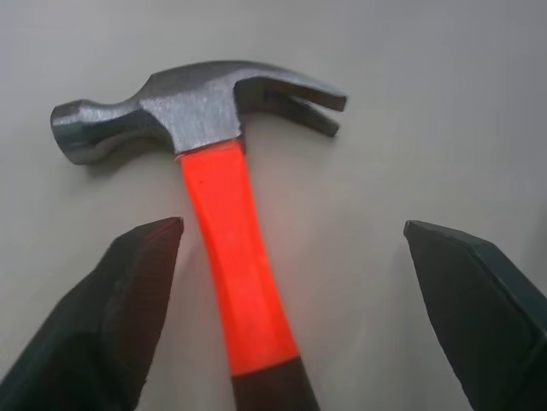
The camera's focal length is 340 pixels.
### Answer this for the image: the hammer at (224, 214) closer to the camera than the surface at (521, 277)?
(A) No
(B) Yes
(A)

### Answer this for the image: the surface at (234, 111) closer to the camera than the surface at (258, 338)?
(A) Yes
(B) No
(B)

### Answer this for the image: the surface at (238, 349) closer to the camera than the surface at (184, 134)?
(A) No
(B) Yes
(B)

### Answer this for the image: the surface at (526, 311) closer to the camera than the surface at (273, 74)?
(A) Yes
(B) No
(A)

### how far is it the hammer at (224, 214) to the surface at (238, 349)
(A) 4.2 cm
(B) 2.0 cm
(A)

